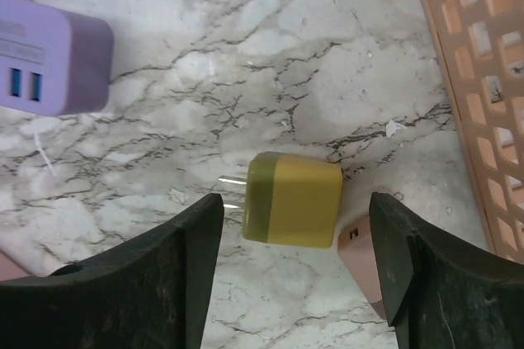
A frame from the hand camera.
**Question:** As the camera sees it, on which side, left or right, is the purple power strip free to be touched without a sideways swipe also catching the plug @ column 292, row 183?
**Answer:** left

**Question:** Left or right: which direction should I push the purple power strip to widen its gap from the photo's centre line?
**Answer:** left

